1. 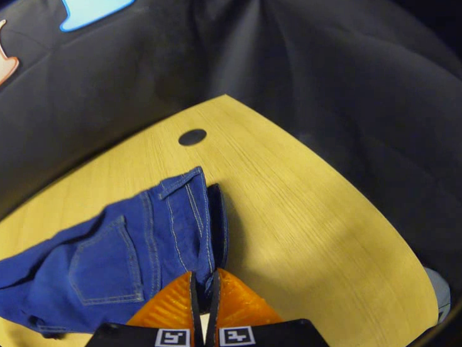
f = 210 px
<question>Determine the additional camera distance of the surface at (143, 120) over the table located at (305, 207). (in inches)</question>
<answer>8.5</answer>
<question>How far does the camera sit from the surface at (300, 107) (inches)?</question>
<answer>25.1</answer>
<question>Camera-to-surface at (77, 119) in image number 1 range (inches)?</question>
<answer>13.6</answer>
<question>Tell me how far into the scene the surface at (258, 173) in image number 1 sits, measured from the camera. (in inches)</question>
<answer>11.2</answer>
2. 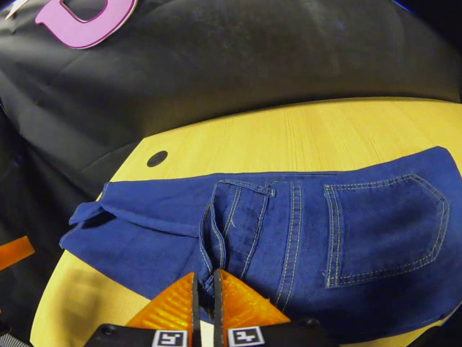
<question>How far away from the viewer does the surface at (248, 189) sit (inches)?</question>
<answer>8.9</answer>
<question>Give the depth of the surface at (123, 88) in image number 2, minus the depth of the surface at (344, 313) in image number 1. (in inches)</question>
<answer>11.2</answer>
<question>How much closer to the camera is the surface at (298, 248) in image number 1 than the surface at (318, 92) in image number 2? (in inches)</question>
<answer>7.6</answer>
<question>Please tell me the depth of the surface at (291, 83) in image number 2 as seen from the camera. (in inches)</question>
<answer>15.0</answer>
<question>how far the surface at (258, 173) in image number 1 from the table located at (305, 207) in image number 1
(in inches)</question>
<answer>3.5</answer>
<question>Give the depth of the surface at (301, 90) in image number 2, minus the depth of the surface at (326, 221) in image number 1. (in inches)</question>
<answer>7.2</answer>
